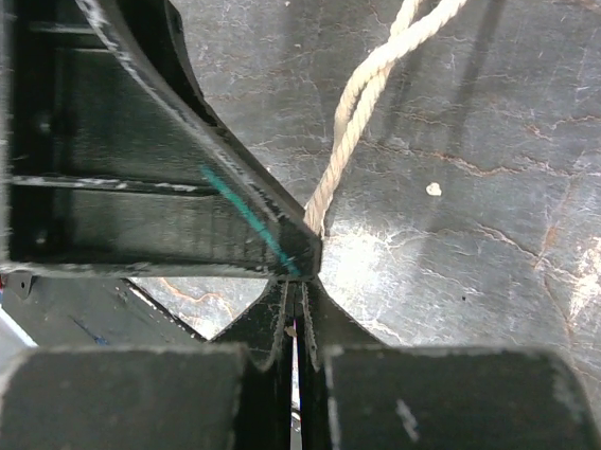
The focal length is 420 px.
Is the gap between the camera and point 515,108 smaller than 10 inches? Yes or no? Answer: yes
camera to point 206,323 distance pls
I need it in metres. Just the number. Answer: 0.283
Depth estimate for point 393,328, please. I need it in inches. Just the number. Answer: 8.5
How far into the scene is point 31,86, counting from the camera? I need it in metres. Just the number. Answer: 0.101
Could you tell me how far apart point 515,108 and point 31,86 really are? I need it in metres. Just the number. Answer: 0.181
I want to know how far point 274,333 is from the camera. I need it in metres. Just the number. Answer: 0.085
